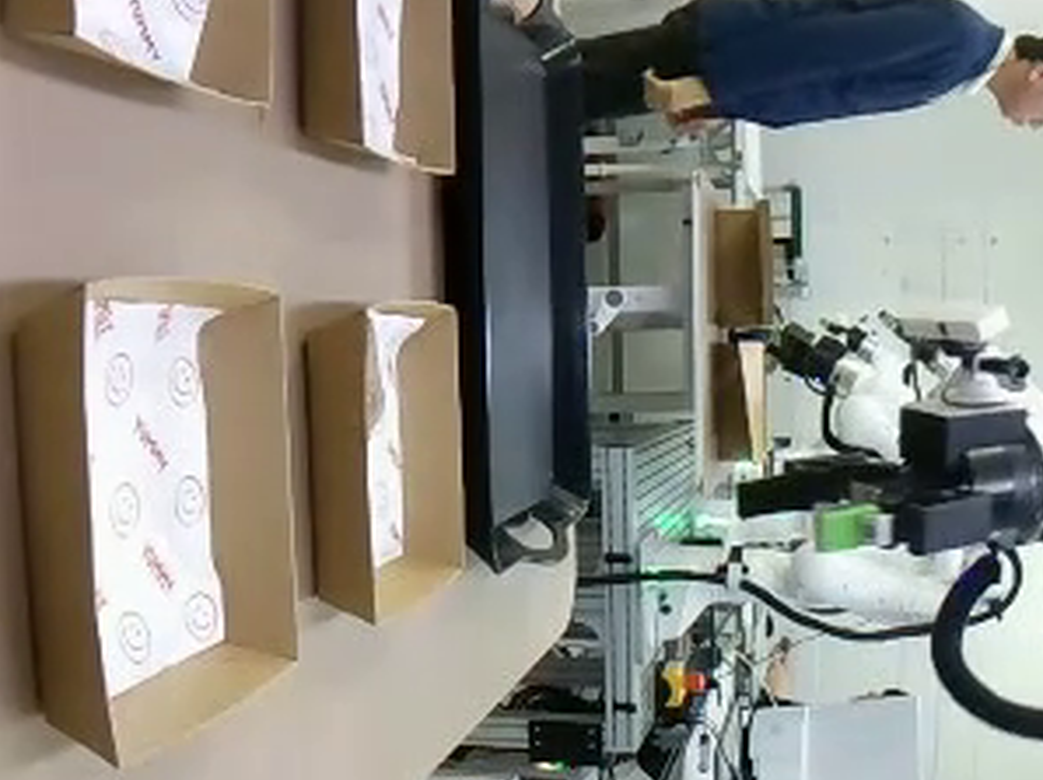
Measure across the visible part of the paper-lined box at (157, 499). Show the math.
Physical span ~ 15.8 cm
Edge pixels: (147, 282), (169, 747)
Span in pixels = sqrt((169 - 147)**2 + (747 - 282)**2) = 466 px
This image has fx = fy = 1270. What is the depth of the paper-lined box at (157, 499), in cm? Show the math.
Distance = focal length * physical span / span in pixels = 1270 * 15.8 / 466 = 43.1 cm
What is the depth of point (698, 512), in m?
2.79
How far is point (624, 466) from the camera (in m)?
2.42
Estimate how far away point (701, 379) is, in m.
2.43
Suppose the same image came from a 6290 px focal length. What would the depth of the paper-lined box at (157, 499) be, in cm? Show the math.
Distance = focal length * physical span / span in pixels = 6290 * 15.8 / 466 = 213.3 cm
